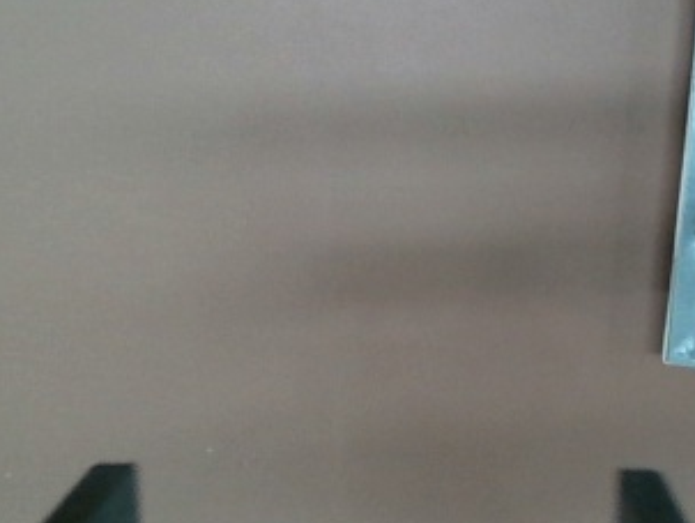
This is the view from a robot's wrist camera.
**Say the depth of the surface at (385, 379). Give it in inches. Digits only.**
22.7

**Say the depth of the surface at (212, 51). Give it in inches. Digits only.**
20.6

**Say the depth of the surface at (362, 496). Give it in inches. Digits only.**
23.8

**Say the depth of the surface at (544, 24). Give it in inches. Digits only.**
19.7

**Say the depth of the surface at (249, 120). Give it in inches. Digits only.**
21.0

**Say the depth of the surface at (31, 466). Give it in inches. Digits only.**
24.3

